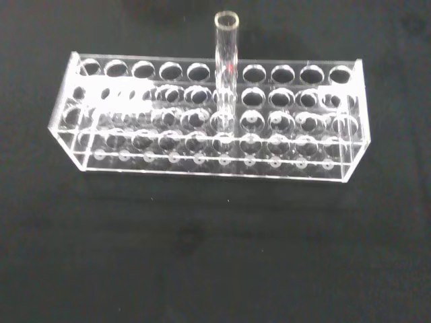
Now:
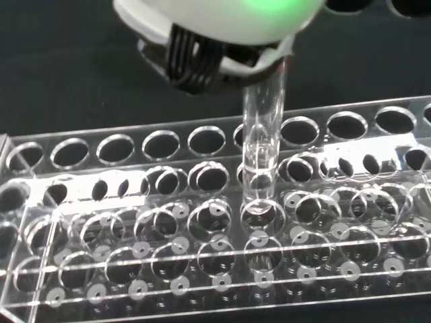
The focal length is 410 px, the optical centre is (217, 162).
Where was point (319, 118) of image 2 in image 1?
[268, 67]
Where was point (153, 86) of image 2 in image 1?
[170, 19]
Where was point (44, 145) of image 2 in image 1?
[100, 62]
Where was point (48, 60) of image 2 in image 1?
out of view
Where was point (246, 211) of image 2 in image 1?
[217, 118]
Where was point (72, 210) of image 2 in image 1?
[114, 104]
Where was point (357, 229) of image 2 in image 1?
[279, 135]
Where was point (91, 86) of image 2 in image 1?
[124, 13]
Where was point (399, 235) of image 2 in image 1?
[301, 141]
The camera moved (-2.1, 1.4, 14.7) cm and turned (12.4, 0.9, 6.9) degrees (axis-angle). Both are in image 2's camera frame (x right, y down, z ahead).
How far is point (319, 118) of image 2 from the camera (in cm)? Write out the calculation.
Same point in image 1: (268, 67)
Lens distortion: small
Corrected for the turn = (268, 67) rotated by (-12.4, -0.9, -6.9) degrees = (254, 152)
Shift in x = 254 - 319 = -65 px
Pixels from centre = 254 - 217 = 37 px
Depth = (focal length * move right - pixels from centre * move ahead) / shift = (410 * (-2.1) - 37 * 14.7) / (-65) = (-861 - 543.9) / (-65) = -1404.9 / (-65) = 21.6 cm
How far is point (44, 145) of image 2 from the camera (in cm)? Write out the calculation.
Same point in image 1: (100, 62)
Lens distortion: small
Corrected for the turn = (100, 62) rotated by (-12.4, -0.9, -6.9) degrees = (90, 167)
Shift in x = 90 - 44 = 46 px
Pixels from centre = 90 - 217 = -127 px
Depth = (focal length * move right - pixels from centre * move ahead) / shift = (410 * (-2.1) - (-127) * 14.7) / 46 = (-861 - (-1866.9)) / 46 = 1005.9 / 46 = 21.9 cm
